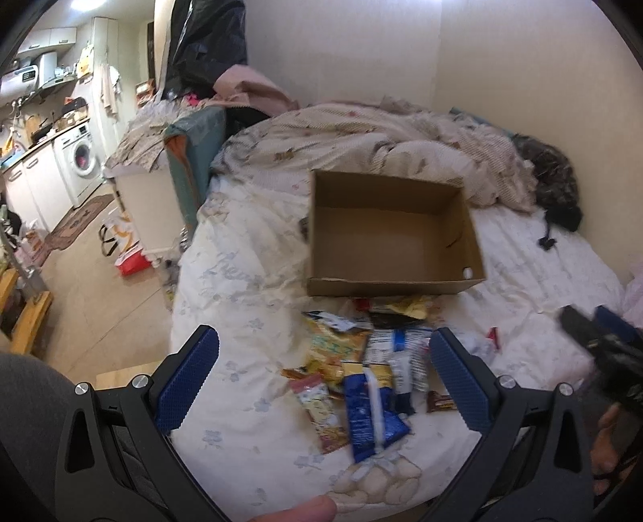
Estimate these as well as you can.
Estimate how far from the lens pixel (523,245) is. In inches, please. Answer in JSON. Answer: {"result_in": 20.2}
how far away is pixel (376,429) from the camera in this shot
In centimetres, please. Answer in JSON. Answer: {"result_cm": 21.7}
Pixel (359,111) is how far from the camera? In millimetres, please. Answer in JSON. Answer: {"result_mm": 750}
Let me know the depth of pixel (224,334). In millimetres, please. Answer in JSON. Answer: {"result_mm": 327}
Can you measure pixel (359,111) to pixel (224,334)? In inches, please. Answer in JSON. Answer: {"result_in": 31.4}
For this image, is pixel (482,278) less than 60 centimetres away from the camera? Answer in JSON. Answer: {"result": true}
